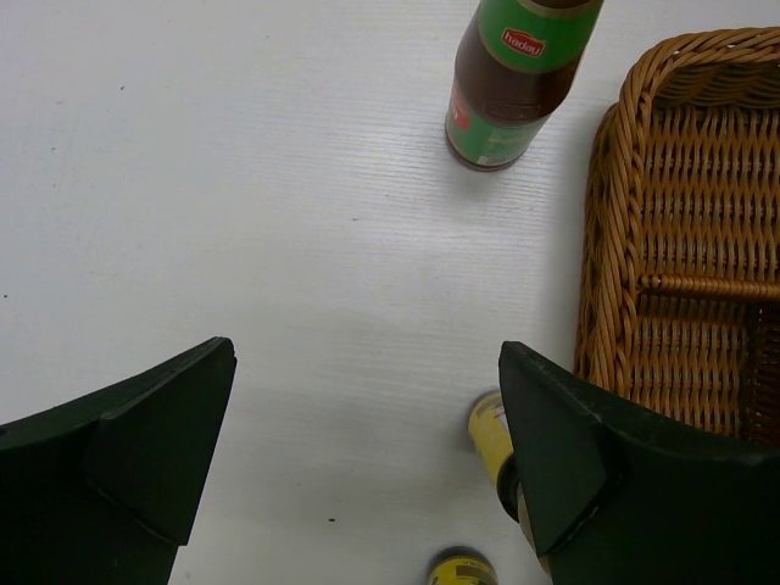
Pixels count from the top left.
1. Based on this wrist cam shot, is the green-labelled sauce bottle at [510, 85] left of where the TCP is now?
no
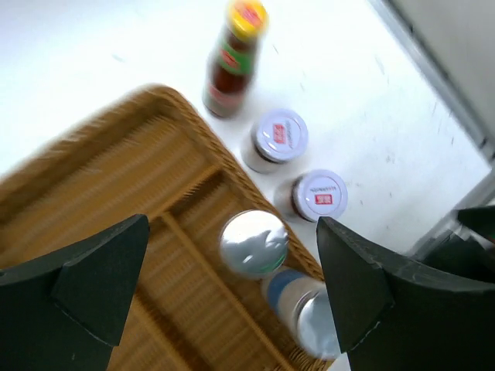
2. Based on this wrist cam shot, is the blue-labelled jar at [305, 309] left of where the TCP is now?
no
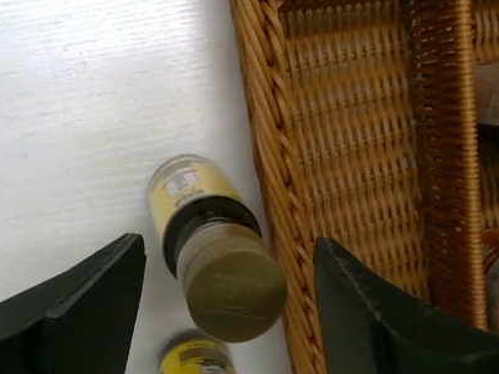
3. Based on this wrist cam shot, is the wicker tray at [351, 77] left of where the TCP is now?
no
